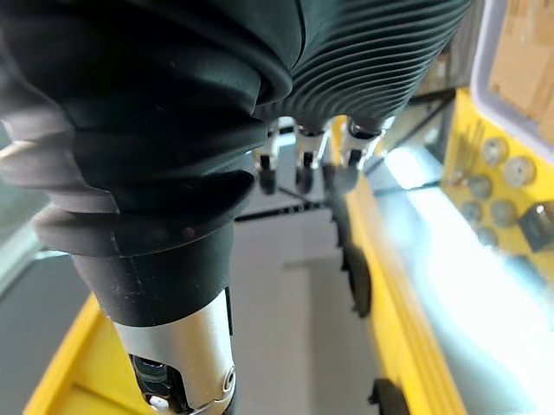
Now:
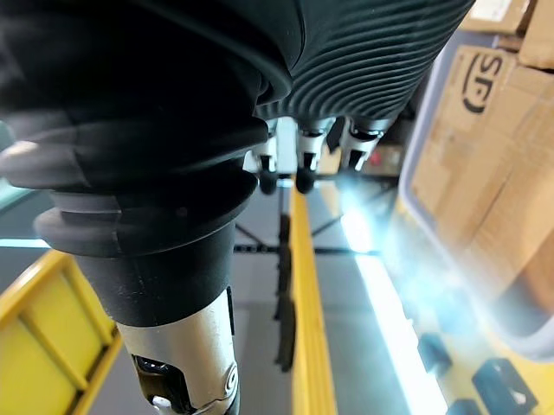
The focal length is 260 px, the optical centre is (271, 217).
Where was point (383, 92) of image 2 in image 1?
on the gripper
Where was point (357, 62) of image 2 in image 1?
on the gripper
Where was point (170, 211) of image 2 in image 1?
on the gripper
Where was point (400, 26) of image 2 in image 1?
on the gripper
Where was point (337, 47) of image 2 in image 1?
on the gripper
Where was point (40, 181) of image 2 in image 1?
on the gripper
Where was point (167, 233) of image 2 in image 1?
on the gripper
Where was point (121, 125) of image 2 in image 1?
on the gripper
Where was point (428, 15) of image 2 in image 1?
on the gripper
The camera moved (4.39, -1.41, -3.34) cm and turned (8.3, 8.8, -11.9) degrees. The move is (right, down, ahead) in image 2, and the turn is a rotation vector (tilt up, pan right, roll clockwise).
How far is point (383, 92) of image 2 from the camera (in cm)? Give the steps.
Match in image 1: it moves with the camera, so can't triangulate
Depth by eye ≈ 8.9 cm
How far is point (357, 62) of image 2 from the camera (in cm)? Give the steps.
Match in image 1: it moves with the camera, so can't triangulate
Depth by eye ≈ 7.5 cm
